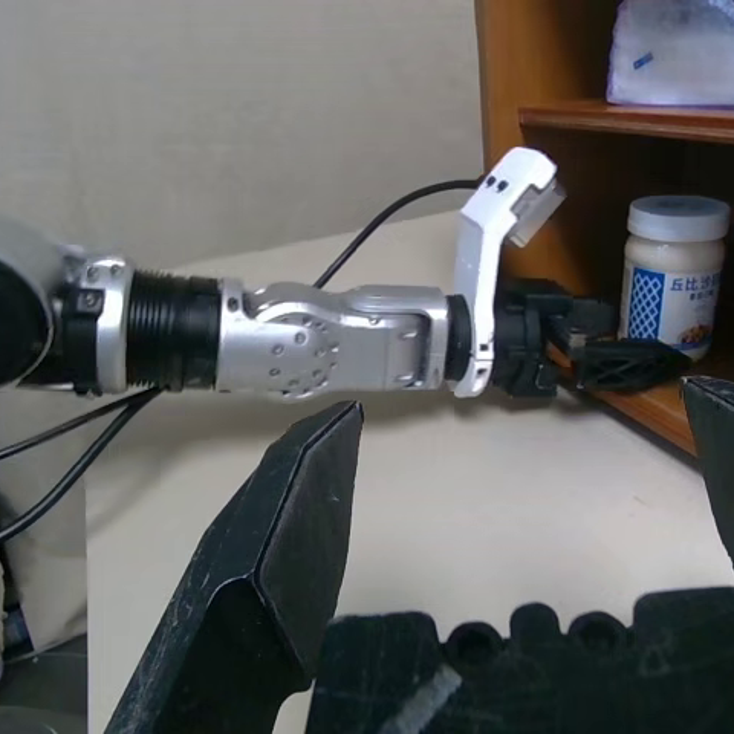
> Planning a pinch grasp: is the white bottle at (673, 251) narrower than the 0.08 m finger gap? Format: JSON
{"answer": true}
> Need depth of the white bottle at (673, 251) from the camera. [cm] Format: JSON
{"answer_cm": 29.8}
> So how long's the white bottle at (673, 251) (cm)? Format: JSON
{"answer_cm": 7.5}
